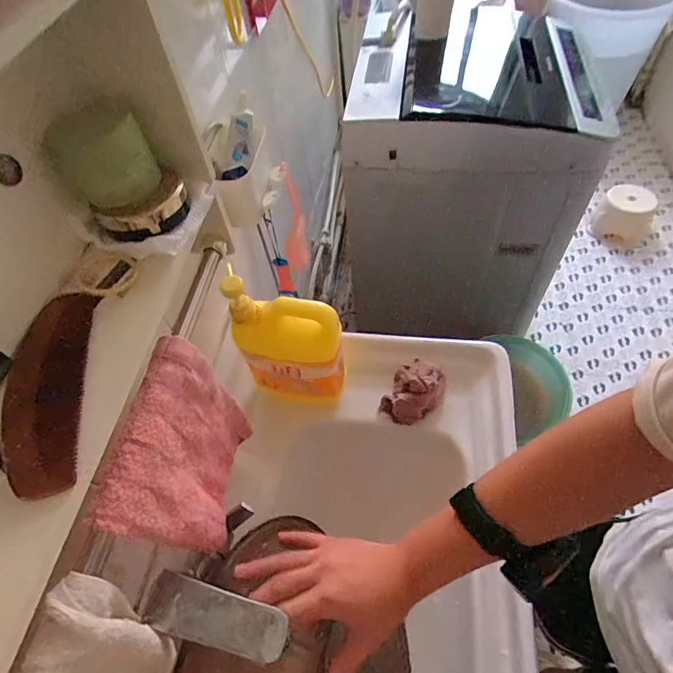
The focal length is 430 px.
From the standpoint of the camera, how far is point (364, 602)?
389 millimetres

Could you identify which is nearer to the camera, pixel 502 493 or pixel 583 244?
pixel 502 493

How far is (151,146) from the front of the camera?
0.357m

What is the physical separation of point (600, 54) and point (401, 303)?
1.048m

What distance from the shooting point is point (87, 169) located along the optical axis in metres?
0.341

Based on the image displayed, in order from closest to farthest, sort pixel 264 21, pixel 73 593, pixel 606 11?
1. pixel 73 593
2. pixel 264 21
3. pixel 606 11

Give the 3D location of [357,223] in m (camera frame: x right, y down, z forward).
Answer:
(0.052, -0.283, 1.082)

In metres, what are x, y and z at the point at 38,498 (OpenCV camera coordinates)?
(-0.178, 0.097, 0.258)

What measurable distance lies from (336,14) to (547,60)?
0.766 meters

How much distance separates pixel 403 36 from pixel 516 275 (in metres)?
0.641

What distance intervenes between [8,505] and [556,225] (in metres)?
1.079

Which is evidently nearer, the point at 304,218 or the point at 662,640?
the point at 662,640

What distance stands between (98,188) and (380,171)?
0.679 m

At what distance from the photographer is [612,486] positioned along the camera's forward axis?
357 mm

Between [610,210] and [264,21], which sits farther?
[610,210]

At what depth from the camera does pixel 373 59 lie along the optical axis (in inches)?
38.98

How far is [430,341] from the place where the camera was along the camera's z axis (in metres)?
0.685

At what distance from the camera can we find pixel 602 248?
5.184ft

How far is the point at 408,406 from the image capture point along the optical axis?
643 mm

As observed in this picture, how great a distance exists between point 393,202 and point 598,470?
75.8 cm

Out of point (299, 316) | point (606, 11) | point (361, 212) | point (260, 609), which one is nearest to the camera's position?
point (260, 609)

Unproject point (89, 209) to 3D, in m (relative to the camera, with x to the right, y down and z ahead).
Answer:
(-0.203, -0.104, 0.354)

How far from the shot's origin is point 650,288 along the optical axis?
1.485 meters
